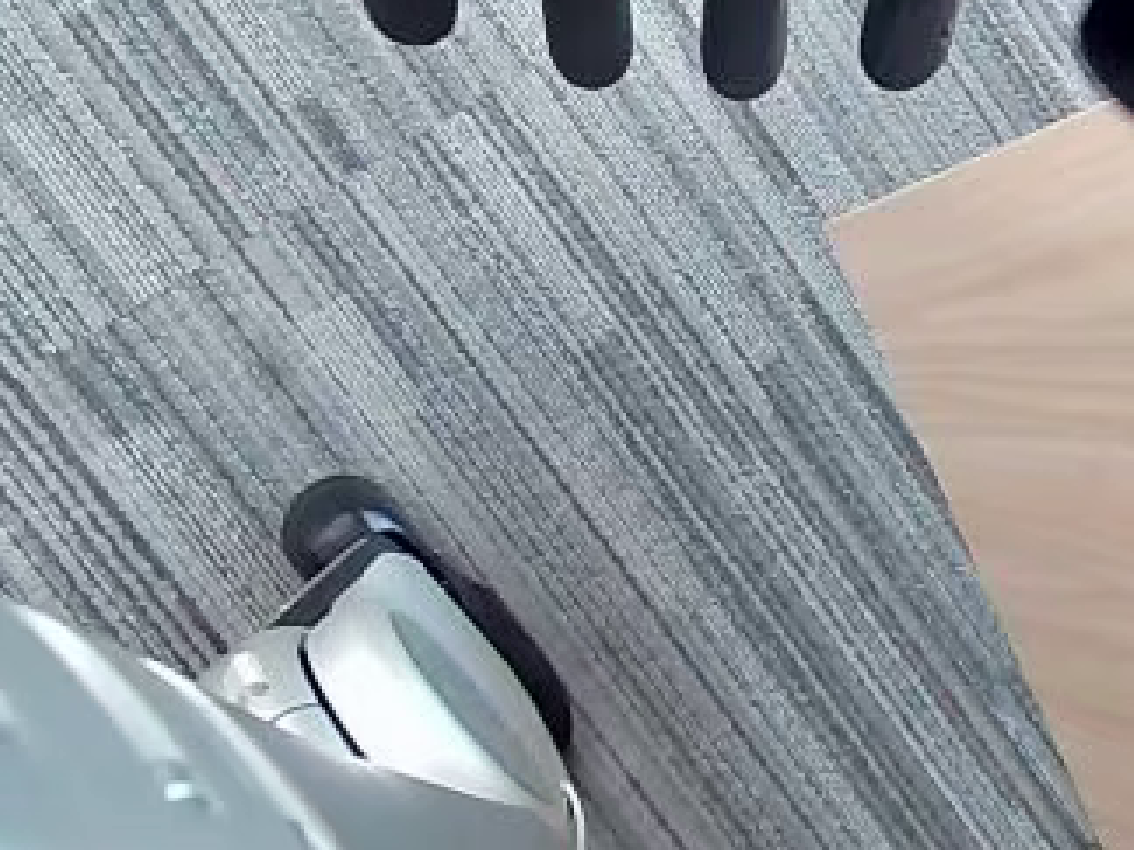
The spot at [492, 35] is 0.0 cm above the floor.
